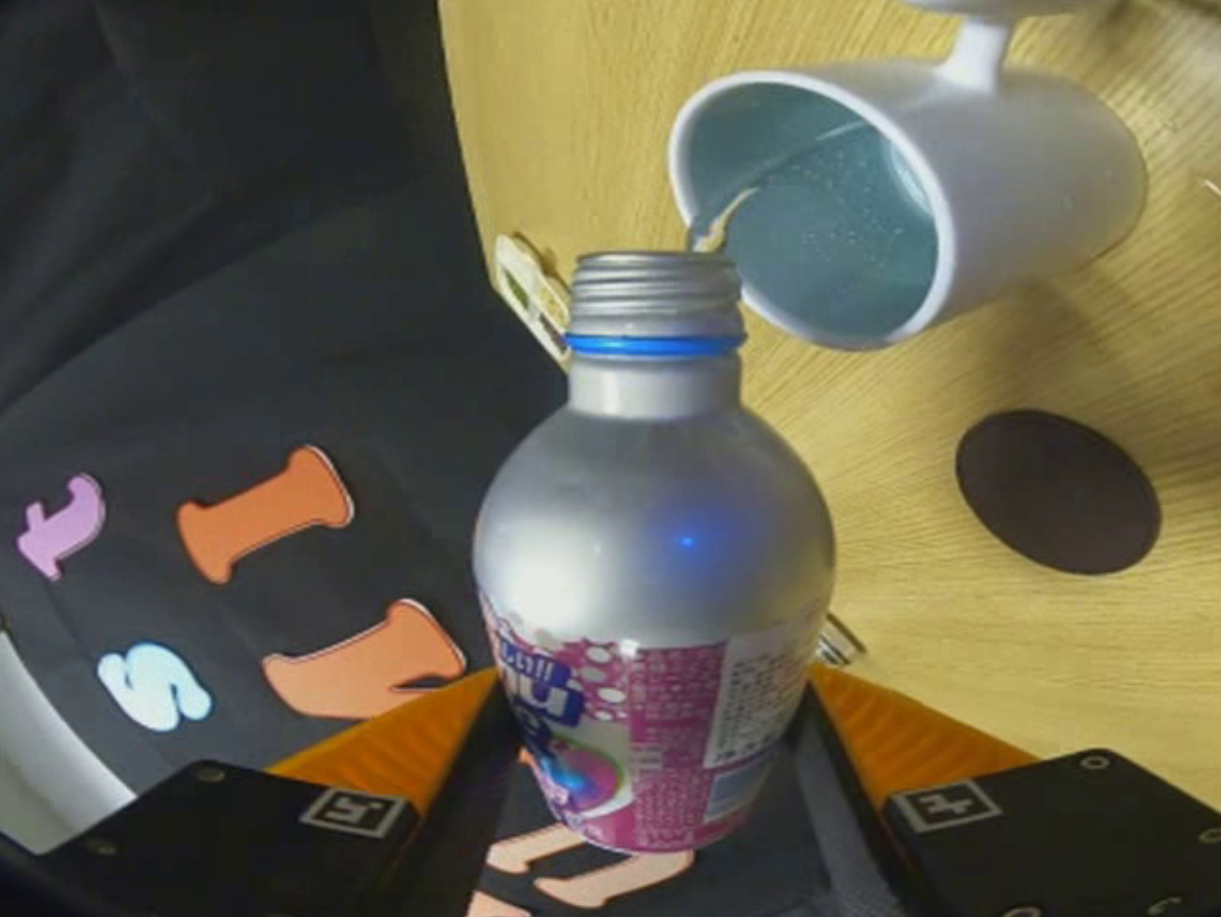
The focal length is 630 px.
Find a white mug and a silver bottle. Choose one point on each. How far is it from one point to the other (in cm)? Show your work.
White mug: at (944, 175), depth ≈ 6.3 cm
Silver bottle: at (655, 548), depth ≈ 8.9 cm
Gap across the image ≈ 6.5 cm
Depth gap = 8.9 − 6.3 = 2.6 cm
Total distance = √(gap across the image² + depth gap²) = √(6.5² + 2.6²) = 7.0 cm
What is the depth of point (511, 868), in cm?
61.6
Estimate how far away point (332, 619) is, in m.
0.677
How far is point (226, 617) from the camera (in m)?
0.648
